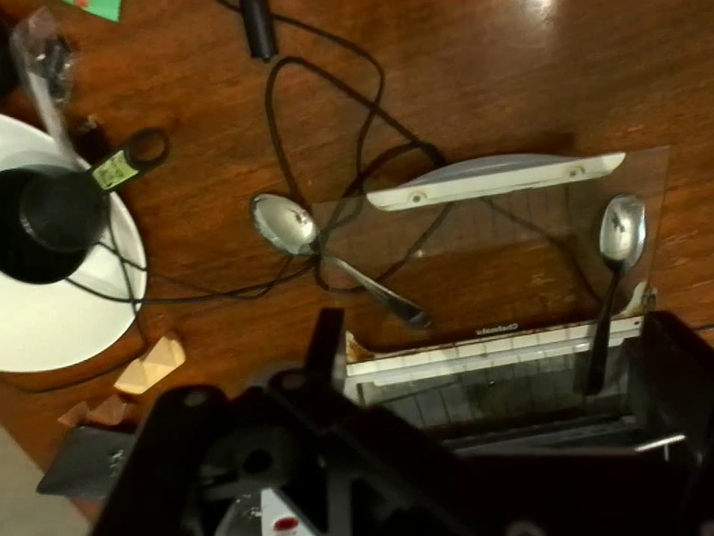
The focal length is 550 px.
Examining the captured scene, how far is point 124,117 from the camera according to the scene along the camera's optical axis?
412mm

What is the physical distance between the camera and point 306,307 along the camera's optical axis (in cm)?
49.6

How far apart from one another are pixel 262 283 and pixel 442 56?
0.780ft

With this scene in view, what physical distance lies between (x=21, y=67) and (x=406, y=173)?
26.7 centimetres

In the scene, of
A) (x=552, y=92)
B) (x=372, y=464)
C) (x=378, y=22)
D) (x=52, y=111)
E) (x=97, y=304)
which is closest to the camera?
(x=372, y=464)

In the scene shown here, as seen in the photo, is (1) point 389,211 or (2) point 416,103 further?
(1) point 389,211

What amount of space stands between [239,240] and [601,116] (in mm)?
310

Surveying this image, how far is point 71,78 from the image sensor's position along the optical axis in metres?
0.394

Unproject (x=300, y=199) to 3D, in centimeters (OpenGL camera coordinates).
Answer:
(-4.5, 5.6, -44.8)

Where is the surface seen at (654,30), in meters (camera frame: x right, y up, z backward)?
(0.220, 0.175, -0.394)

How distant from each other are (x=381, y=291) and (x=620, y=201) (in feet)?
0.685

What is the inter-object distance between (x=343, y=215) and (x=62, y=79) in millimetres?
219

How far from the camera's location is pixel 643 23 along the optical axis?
1.284 feet

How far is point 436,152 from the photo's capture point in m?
0.434

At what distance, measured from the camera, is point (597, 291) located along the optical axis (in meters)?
0.500

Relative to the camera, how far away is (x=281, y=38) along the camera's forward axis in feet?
1.285

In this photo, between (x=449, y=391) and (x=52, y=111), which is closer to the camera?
(x=52, y=111)

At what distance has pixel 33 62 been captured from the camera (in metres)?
0.345

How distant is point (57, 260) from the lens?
40.8cm

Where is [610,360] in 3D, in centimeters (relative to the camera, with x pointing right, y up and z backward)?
(23.6, -8.6, -49.6)

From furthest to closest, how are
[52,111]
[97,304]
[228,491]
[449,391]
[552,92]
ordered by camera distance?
[449,391], [97,304], [552,92], [52,111], [228,491]

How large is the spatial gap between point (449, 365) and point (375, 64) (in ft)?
0.869

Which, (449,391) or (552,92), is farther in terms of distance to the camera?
(449,391)
